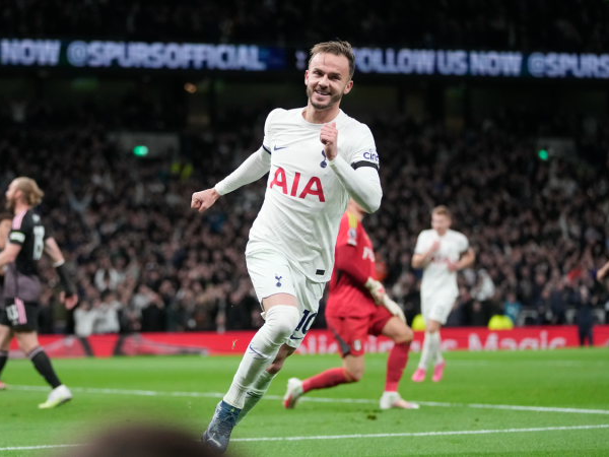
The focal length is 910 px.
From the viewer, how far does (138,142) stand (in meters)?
32.6

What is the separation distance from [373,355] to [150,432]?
20.8 m

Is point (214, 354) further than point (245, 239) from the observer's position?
No

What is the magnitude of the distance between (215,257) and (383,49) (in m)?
10.1

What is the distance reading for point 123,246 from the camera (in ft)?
83.9

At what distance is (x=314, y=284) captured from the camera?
6.12 m

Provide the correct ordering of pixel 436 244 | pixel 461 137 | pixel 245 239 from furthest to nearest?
pixel 461 137
pixel 245 239
pixel 436 244

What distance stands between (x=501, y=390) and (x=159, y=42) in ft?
67.3

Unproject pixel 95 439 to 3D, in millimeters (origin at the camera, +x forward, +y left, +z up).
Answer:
(1436, 328, -331)

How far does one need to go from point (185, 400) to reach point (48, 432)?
3.13 metres

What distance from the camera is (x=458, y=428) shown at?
7.92m

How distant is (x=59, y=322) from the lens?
22.8 metres

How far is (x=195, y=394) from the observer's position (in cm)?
1157

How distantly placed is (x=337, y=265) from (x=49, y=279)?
617 inches

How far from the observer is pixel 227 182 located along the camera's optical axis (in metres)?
6.57

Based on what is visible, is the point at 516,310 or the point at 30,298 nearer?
the point at 30,298

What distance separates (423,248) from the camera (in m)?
13.9

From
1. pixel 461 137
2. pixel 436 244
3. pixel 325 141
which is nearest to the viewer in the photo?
pixel 325 141

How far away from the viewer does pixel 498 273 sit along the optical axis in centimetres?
2753

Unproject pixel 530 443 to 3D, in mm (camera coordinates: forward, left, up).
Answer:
(6785, -1677, -1594)

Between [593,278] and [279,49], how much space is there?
40.7 ft

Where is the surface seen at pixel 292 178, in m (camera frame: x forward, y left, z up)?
(6.05, 0.08, 0.33)

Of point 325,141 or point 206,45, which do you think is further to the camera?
point 206,45
